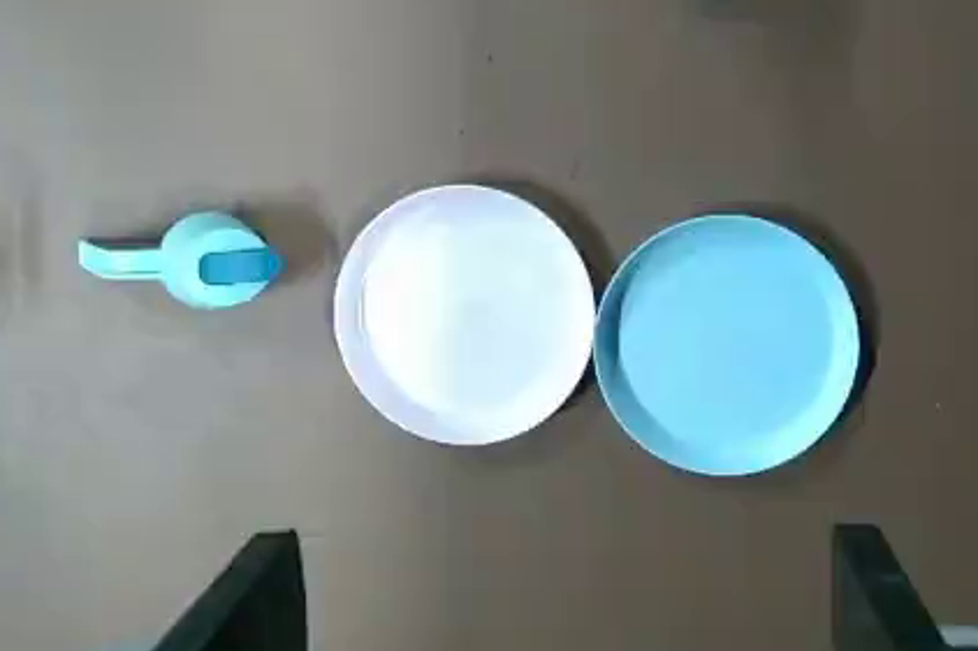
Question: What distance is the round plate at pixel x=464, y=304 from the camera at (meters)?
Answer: Roughly 0.641 meters.

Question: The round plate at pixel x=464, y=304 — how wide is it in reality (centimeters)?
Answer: I'd estimate 18.2 centimeters.

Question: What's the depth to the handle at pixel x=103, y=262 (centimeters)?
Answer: I'd say 60.1 centimeters.

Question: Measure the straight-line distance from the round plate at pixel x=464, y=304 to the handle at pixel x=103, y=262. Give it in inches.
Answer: Somewhere around 9.6 inches.

